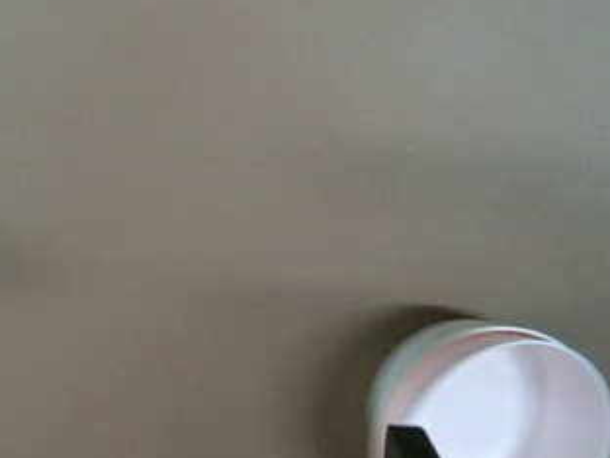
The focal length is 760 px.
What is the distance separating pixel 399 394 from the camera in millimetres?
393

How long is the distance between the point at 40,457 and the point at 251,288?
13.9 cm

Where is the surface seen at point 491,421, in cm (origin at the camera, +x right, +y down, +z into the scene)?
(9.8, 10.2, 42.7)

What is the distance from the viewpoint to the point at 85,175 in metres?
0.360

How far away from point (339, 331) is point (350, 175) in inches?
3.23

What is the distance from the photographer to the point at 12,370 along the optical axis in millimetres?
371

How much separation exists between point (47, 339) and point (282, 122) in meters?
0.160

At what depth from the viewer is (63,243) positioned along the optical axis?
14.33 inches

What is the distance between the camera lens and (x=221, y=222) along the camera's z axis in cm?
37.9

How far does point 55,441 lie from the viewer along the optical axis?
383mm

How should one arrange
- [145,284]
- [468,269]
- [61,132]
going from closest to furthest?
[61,132] → [145,284] → [468,269]

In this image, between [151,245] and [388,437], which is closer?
[388,437]

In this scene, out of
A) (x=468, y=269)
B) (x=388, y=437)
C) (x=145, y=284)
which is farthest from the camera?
(x=468, y=269)

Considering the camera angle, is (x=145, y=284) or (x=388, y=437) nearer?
(x=388, y=437)

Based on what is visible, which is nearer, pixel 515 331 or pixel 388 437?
pixel 388 437

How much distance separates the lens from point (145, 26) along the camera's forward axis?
35.2cm

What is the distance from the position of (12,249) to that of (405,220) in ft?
0.653

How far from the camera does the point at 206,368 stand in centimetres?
39.2

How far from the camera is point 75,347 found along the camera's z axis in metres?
0.375

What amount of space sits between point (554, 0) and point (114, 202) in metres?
0.243

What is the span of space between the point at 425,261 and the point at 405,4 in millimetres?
131

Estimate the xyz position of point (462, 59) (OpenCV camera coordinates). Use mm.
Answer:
(78, -85, 389)

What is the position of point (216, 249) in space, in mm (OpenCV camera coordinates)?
(-45, 10, 381)
